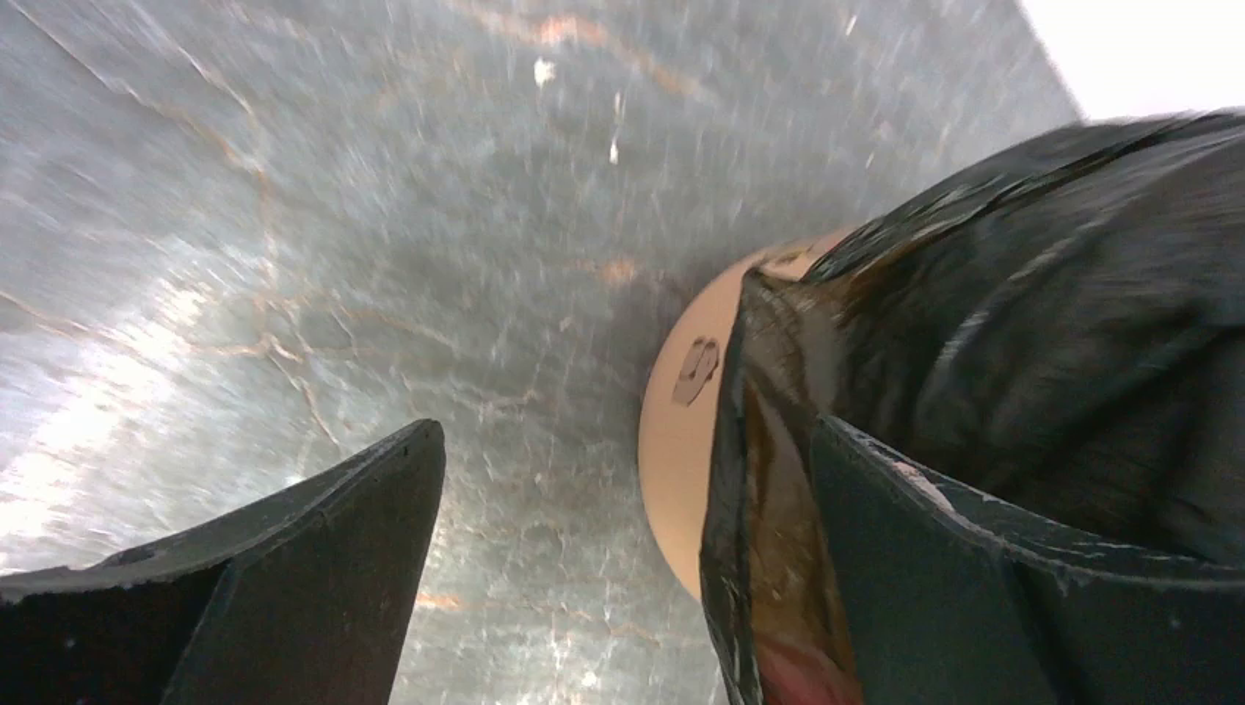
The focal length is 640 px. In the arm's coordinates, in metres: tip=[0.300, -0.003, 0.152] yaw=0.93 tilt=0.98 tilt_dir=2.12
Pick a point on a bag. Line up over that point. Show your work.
Bag: pixel (982, 400)
Going straight down, the gripper lands at: (466, 396)
Gap right in the picture ~ 0.072 m
Gap up in the picture ~ 0.007 m
Picture right, in the arm's axes = (cos(yaw), sin(yaw)) = (cos(0.93), sin(0.93)) = (0.598, 0.802)
Picture up, in the arm's axes = (-sin(yaw), cos(yaw)) = (-0.802, 0.598)
Move = gap right * picture right + gap up * picture up = 0.072 * (0.598, 0.802) + 0.007 * (-0.802, 0.598) = (0.037, 0.062) m
Target = tip + move = (0.300, -0.003) + (0.037, 0.062) = (0.337, 0.059) m
Length of the move = sqrt(0.037**2 + 0.062**2) = 0.072 m
Already lined up (within 0.02 m)? 0.072 >= 0.02, so no
